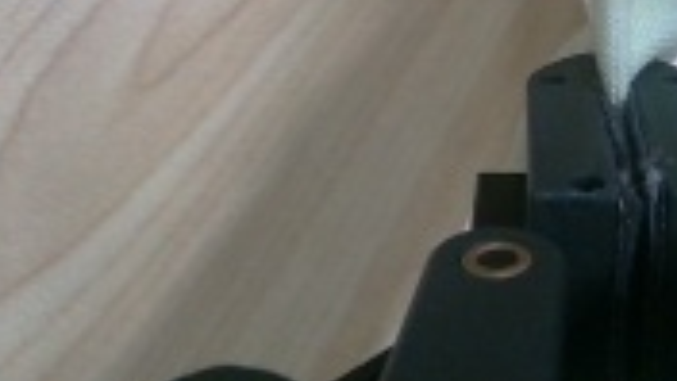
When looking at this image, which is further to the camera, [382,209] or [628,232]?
[382,209]

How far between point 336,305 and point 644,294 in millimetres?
72

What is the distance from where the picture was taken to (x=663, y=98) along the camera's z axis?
8.6 cm

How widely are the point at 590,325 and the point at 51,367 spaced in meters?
0.09

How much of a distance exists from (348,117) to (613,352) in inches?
3.12

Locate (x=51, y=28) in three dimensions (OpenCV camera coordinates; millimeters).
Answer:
(-44, -26, 142)

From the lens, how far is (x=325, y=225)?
0.14 metres

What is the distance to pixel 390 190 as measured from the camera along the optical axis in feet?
0.48

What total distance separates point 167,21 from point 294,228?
0.04 metres

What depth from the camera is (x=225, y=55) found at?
14.6cm

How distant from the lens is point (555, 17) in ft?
0.52

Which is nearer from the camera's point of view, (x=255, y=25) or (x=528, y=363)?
(x=528, y=363)

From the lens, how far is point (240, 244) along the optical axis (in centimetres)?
14.0

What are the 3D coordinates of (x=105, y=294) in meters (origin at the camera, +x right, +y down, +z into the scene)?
(-0.033, 0.015, 0.136)

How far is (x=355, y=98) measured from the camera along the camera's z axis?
0.15 meters

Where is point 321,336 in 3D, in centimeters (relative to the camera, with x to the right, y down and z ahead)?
(-0.2, 2.3, 14.0)

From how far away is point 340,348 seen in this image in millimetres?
140

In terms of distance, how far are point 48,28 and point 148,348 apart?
0.05m

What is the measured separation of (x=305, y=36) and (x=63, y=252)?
5.1 cm

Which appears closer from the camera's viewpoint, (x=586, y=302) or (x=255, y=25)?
(x=586, y=302)

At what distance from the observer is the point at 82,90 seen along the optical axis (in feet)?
0.46
